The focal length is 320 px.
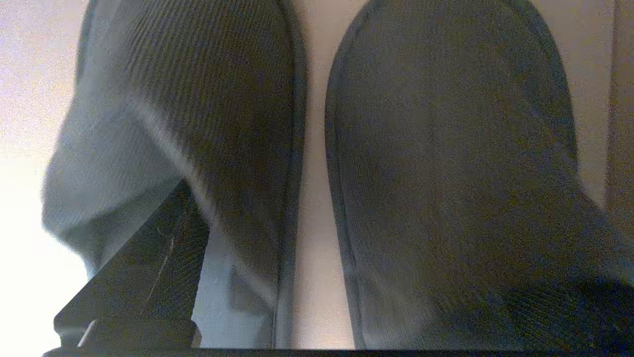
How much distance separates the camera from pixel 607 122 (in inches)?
5.15

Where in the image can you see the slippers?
(446, 163)

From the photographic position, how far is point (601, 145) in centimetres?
13.1

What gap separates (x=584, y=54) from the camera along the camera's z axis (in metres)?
0.134

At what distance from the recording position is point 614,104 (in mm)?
131

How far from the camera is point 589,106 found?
13.2cm

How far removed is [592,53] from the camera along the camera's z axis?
5.28 inches

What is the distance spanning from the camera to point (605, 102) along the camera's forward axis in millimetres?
132
